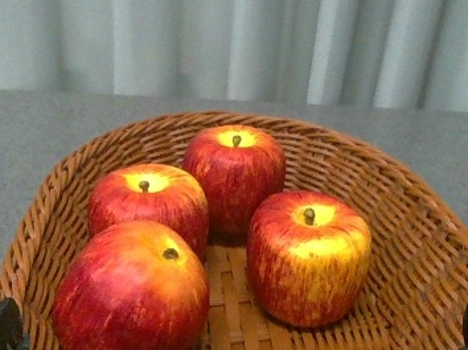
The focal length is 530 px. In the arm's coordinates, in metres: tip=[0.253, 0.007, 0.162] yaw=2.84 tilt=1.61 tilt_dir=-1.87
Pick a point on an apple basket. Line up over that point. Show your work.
Apple basket: at (425, 241)
Where the gripper would land: below the picture
Offset right in the picture ≈ 0.134 m
Offset up in the picture ≈ 0.177 m
Picture right, in the arm's axes = (cos(yaw), sin(yaw)) = (cos(2.84), sin(2.84)) = (-0.955, 0.297)
Picture up, in the arm's axes = (-sin(yaw), cos(yaw)) = (-0.297, -0.955)
Move = offset right × picture right + offset up × picture up = 0.134 × (-0.955, 0.297) + 0.177 × (-0.297, -0.955) = (-0.181, -0.129) m
Goal = tip + move = (0.253, 0.007) + (-0.181, -0.129) = (0.072, -0.122) m
Length of the move = √((-0.181)² + (-0.129)²) = 0.222 m
Lined up before moving (within 0.02 m)? 0.222 ≥ 0.02, so no
